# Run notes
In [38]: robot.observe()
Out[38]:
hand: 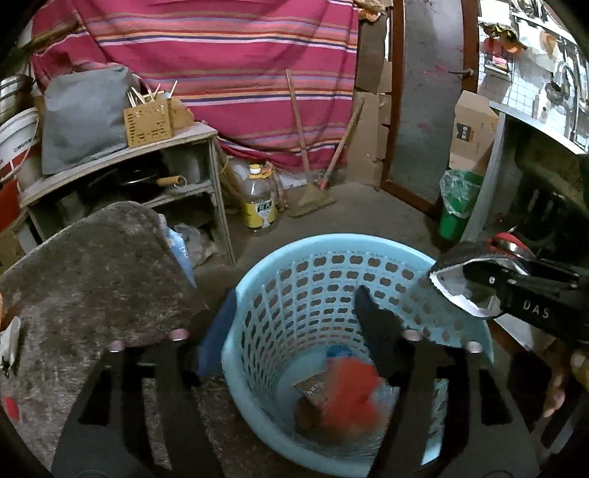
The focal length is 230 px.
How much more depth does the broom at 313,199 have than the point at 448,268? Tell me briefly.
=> The broom at 313,199 is farther by 119.5 cm.
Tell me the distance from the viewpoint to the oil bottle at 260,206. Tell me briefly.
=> About 103.2 cm from the camera.
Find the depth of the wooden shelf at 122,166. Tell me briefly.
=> 61.6 cm from the camera.
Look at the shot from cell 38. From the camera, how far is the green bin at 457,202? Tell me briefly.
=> 74.4 cm or so.
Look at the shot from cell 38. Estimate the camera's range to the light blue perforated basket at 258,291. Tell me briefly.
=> It's roughly 21.2 cm from the lens.
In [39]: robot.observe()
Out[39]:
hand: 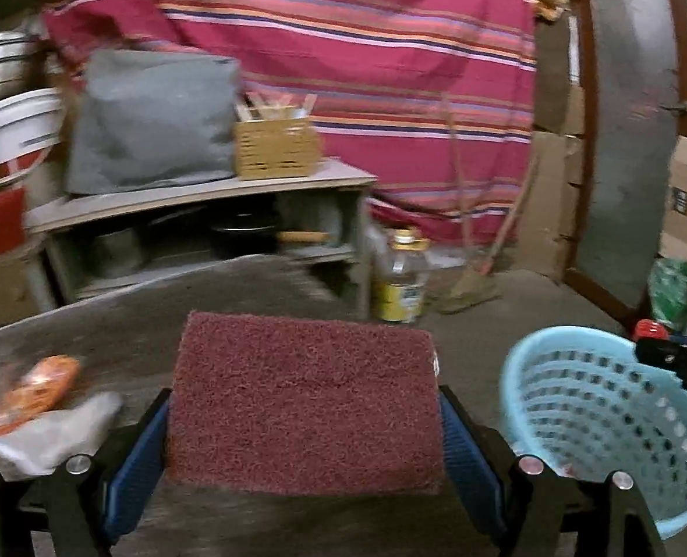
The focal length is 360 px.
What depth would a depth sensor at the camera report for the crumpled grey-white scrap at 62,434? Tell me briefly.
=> I'd say 17.2 cm.
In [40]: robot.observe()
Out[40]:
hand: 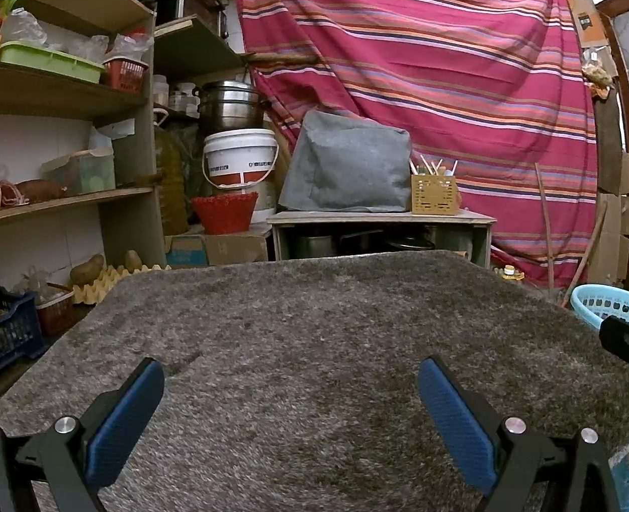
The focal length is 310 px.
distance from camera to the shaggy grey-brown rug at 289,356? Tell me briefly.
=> Around 30.9 cm.
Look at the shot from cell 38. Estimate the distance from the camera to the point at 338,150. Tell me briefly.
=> Approximately 141.3 cm.
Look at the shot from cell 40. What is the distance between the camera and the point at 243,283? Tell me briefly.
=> Close to 53.0 cm.
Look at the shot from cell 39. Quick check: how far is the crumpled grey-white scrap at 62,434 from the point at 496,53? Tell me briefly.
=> The distance is about 166.3 cm.
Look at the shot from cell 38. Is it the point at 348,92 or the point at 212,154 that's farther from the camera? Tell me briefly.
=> The point at 348,92 is the more distant one.
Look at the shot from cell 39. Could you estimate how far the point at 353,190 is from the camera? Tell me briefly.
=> About 81.1 cm from the camera.
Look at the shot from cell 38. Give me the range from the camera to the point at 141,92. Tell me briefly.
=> Depth: 66.5 cm.
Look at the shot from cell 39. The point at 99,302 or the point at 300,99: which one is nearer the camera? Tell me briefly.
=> The point at 99,302 is in front.
